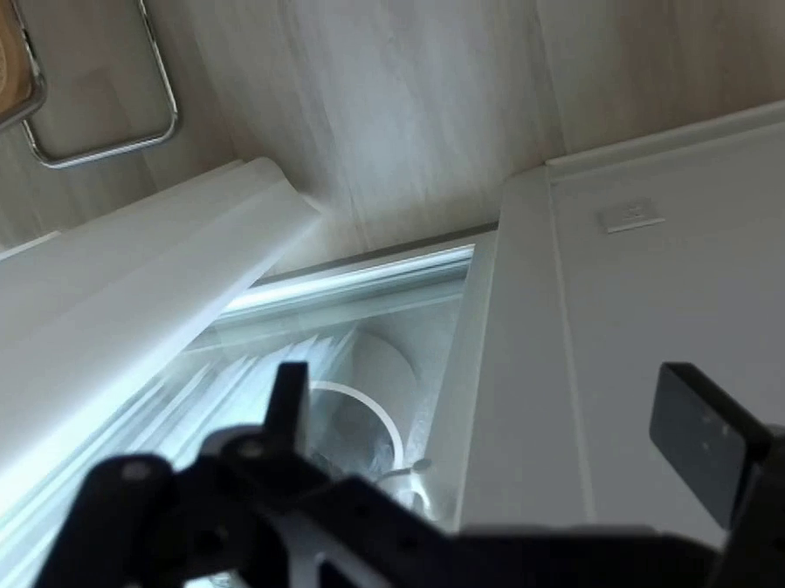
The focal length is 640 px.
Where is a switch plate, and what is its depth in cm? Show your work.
Location: (636, 215)
Edge pixels: (600, 223), (655, 210)
Apparent size = sqrt((655 - 600)^2 + (223 - 210)^2) = 57 px
True size: about 7.2 cm
Depth = focal length * true size / apparent size = 640 * 7.2 / 57 = 80.8 cm
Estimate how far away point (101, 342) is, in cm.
75.4
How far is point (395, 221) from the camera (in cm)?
145.1
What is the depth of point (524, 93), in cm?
128.4
